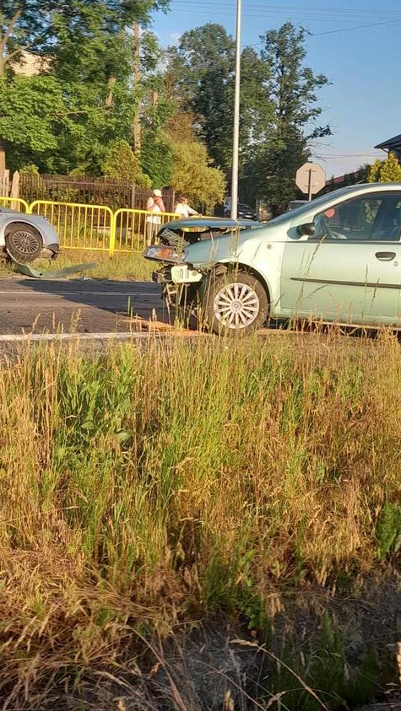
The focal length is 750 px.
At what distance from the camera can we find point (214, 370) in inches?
153

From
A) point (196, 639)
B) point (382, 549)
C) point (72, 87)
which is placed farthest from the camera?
point (72, 87)

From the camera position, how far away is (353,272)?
273 inches

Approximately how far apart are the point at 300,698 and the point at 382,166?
32790 mm

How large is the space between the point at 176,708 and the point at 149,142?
34525 millimetres

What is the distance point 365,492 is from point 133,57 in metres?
26.3

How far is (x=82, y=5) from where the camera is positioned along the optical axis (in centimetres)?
2457

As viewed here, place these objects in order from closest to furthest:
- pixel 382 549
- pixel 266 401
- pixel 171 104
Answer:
1. pixel 382 549
2. pixel 266 401
3. pixel 171 104

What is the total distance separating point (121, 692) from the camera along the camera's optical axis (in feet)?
6.92

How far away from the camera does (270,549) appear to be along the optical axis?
279 cm

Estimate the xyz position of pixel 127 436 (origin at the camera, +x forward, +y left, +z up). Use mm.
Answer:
(3264, 318, -350)

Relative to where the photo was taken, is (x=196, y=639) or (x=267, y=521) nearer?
(x=196, y=639)

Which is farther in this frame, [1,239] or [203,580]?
[1,239]

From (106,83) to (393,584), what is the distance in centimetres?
2576

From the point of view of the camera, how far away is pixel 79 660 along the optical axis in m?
2.20

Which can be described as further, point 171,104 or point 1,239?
point 171,104

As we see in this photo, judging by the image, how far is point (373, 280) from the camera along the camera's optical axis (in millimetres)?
6939

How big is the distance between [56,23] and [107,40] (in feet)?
5.75

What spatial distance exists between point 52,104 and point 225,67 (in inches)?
2062

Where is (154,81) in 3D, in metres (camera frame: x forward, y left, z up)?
(28.26, 1.73, 10.42)

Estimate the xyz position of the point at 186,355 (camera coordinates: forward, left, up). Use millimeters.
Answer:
(4068, 78, 1)

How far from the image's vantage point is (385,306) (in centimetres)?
696

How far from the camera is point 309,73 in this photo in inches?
2739
